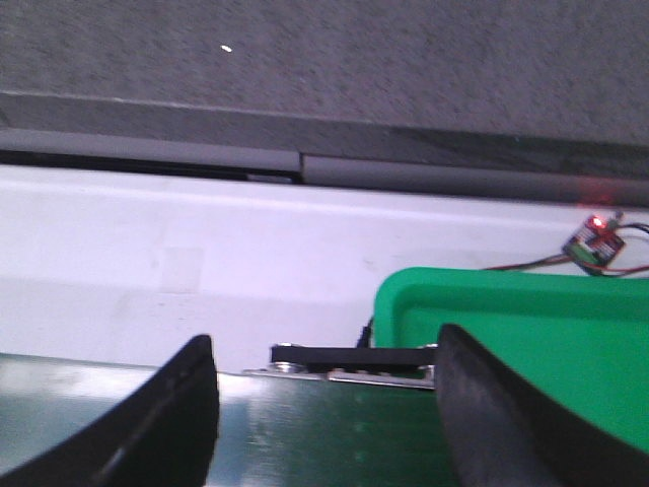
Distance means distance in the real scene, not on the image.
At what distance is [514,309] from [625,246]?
0.117 m

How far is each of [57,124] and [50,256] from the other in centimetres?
10.3

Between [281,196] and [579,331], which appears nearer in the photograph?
[579,331]

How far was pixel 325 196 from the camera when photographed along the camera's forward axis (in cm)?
44.1

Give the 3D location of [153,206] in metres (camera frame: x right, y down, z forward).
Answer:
(-0.143, -0.022, 0.427)

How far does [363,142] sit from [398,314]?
13.0 cm

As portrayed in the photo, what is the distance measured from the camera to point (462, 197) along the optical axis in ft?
1.459

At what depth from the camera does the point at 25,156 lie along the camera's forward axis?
445 millimetres

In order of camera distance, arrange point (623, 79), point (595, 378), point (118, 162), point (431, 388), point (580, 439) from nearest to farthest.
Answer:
point (580, 439) → point (431, 388) → point (595, 378) → point (623, 79) → point (118, 162)

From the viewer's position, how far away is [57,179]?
1.434ft

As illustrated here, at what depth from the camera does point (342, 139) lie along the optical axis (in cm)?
37.6

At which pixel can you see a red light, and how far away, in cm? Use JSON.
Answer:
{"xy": [595, 240], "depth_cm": 41.0}

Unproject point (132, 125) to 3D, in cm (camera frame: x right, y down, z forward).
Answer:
(-14.2, -8.0, 37.8)

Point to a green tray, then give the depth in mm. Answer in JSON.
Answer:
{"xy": [527, 336], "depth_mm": 376}

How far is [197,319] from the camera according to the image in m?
0.374

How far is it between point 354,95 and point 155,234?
0.195 meters

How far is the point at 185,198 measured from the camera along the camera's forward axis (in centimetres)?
43.3

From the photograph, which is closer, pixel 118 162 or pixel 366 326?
pixel 366 326

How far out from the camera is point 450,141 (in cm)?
36.9
